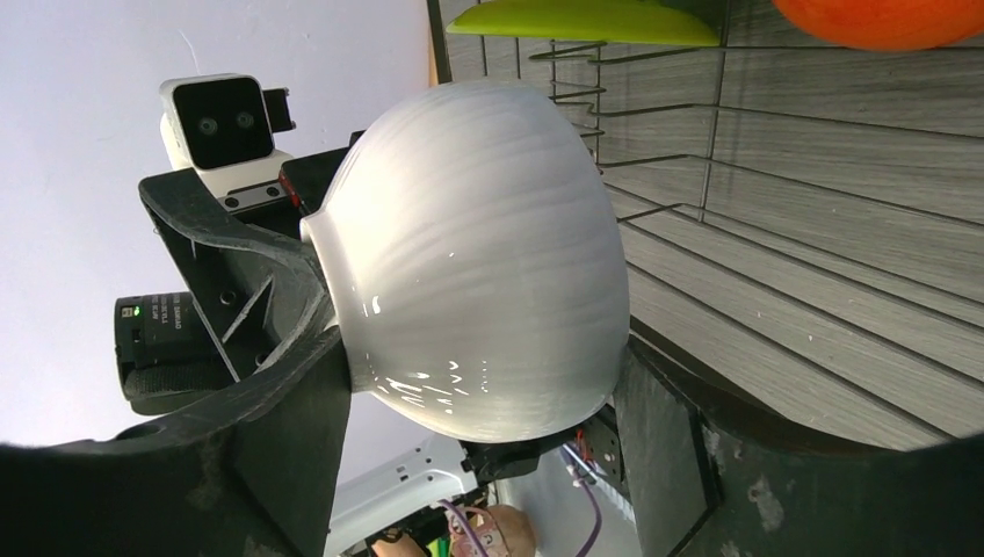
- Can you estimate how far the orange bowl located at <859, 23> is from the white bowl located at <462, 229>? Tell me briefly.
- Approximately 0.17 m.
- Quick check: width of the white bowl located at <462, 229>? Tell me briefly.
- 0.07 m or so.
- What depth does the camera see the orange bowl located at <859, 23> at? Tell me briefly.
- Roughly 0.17 m.
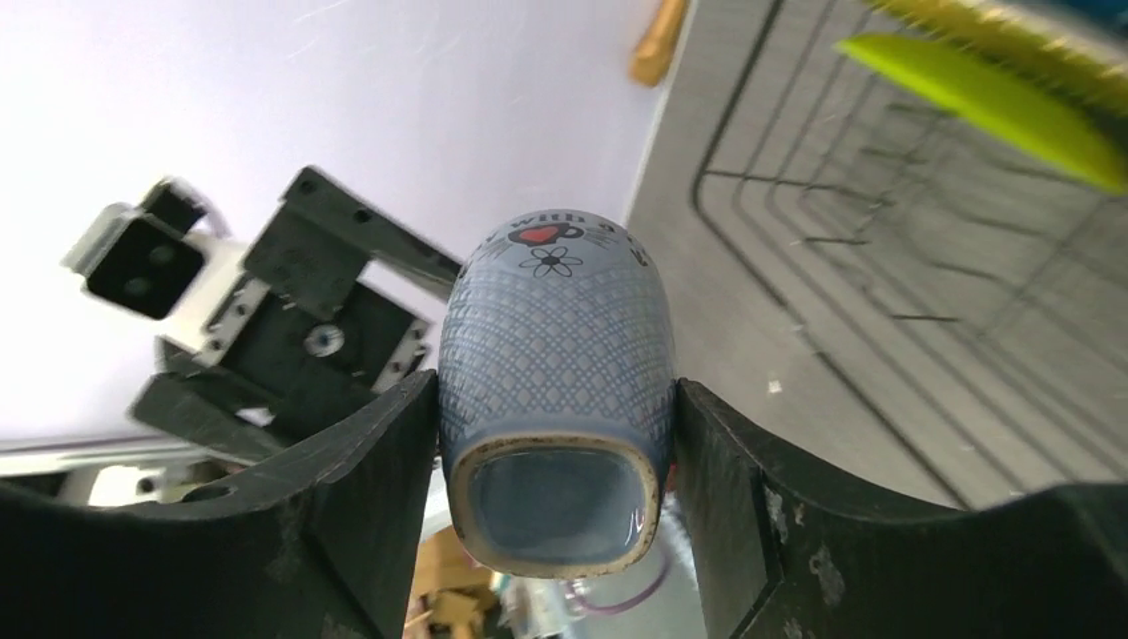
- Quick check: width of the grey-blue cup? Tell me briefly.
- 0.05 m or so.
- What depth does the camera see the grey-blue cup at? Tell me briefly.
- Roughly 0.12 m.
